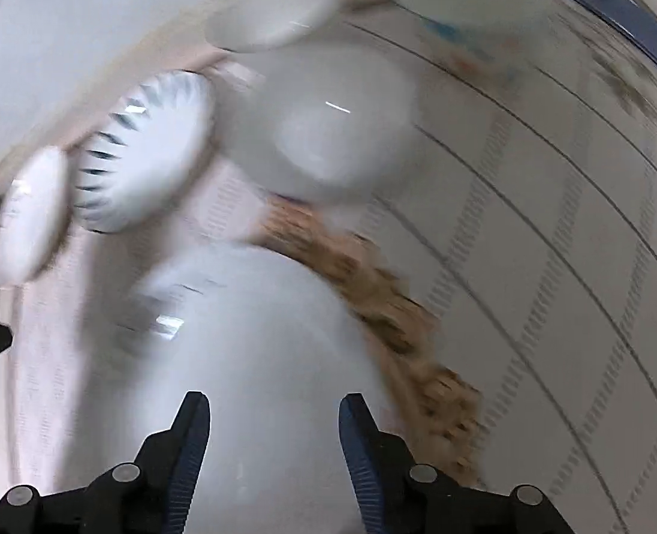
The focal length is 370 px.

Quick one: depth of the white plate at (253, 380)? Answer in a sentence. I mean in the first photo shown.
The white plate at (253, 380) sits 20.7 cm from the camera.

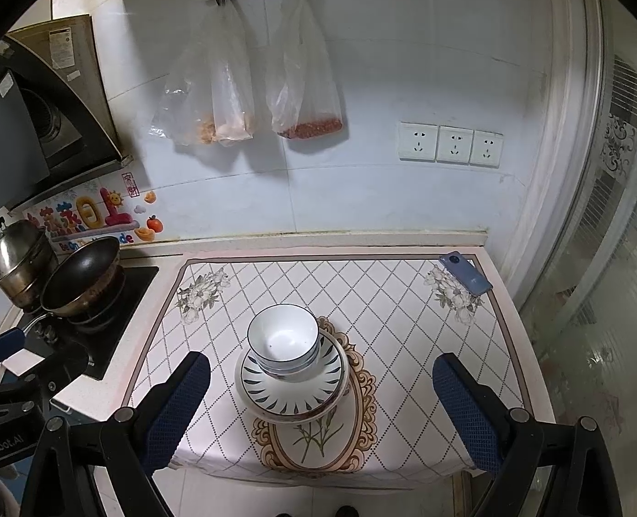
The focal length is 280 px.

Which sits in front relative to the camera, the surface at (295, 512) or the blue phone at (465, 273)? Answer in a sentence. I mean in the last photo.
The nearer to the camera, of the surface at (295, 512) and the blue phone at (465, 273), is the blue phone at (465, 273).

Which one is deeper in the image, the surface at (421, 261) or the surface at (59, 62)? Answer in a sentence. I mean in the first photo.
Comparing the surface at (421, 261) and the surface at (59, 62), the more distant object is the surface at (59, 62).

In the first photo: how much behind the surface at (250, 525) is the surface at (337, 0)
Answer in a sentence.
Along the depth axis, the surface at (337, 0) lies beyond the surface at (250, 525) by 12.5 cm.

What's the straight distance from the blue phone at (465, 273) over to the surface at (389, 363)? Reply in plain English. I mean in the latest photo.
Straight-line distance, the blue phone at (465, 273) to the surface at (389, 363): 32.3 cm.

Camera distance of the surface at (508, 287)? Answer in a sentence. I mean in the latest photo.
Relative to the camera, the surface at (508, 287) sits at a depth of 64.6 cm.

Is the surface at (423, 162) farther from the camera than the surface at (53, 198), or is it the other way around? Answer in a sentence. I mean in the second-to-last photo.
Of the two, the surface at (423, 162) and the surface at (53, 198), the farther is the surface at (53, 198).

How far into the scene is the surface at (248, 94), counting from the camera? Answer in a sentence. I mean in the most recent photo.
Measured from the camera, the surface at (248, 94) is 45.5 cm away.

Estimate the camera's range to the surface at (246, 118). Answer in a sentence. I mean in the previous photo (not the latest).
The surface at (246, 118) lies at roughly 28.6 cm from the camera.

